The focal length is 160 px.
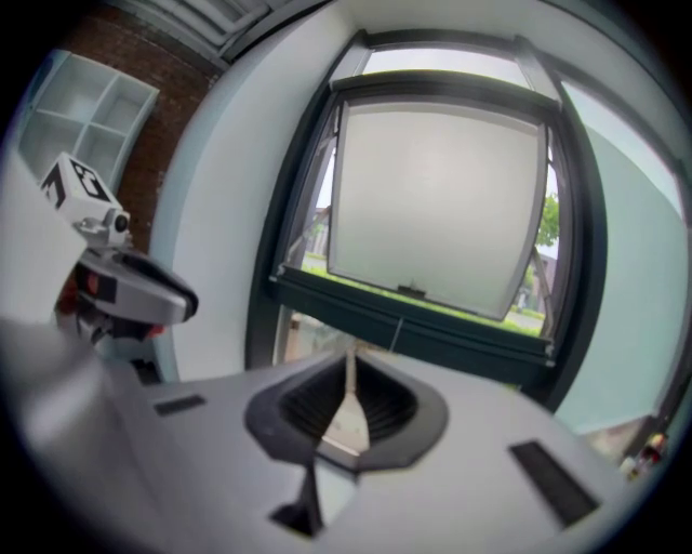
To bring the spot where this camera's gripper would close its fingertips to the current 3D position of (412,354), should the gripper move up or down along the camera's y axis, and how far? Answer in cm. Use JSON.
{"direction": "down", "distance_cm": 14.1}

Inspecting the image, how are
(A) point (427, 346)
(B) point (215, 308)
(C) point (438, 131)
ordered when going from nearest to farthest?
(A) point (427, 346) → (B) point (215, 308) → (C) point (438, 131)

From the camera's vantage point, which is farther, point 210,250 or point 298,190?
point 298,190

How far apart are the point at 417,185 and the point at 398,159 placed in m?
0.127

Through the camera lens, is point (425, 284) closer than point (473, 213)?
No

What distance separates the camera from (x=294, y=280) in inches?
18.58

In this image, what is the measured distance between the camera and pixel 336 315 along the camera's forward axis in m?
0.421

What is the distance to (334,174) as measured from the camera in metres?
0.615

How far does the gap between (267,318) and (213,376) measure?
284 millimetres

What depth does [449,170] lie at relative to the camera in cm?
47.1

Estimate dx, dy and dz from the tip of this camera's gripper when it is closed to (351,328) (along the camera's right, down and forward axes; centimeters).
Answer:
(1.3, 9.0, 30.2)

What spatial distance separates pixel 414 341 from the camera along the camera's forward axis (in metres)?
0.344

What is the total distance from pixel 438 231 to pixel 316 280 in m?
0.475

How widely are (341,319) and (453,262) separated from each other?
0.473 metres

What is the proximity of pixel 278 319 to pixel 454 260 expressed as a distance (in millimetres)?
724

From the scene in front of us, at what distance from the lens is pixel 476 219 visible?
1.580ft

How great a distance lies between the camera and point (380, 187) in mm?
603

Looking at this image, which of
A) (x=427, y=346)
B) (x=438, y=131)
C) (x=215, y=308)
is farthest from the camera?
(x=438, y=131)

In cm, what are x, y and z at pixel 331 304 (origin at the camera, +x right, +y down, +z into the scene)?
(-4.8, 8.3, 42.3)

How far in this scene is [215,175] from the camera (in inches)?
11.73

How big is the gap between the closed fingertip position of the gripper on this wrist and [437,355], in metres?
0.333

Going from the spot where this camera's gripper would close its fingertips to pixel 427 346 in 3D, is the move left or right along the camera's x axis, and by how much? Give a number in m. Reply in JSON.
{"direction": "right", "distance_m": 0.186}

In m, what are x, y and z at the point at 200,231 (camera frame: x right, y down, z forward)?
(-0.365, -0.103, 0.310)

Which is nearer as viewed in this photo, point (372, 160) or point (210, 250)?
point (210, 250)

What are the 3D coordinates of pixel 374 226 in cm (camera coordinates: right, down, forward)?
(10.6, -19.5, 66.2)

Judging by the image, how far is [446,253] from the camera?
0.566m

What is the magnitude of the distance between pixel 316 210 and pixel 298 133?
300 millimetres
